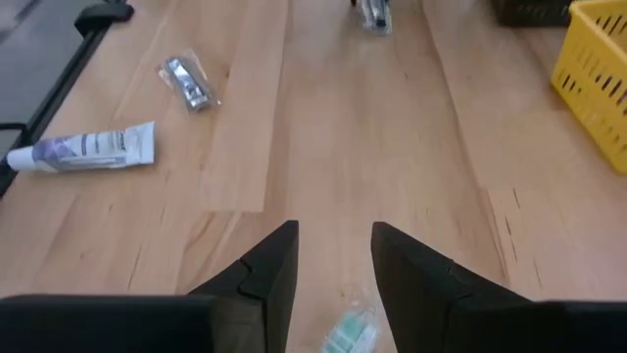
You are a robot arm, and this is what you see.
What's the spacing between the jaw tips and the small white tube near 120,148?
Options: 195mm | 110mm
Answer: 195mm
does the gripper need to shift right to line up with the small yellow plastic basket near 589,79
Options: No | Yes
Answer: Yes
How far should the end effector advance along its axis to be level with the small yellow plastic basket near 589,79?
Options: 117mm | 62mm
Answer: 117mm
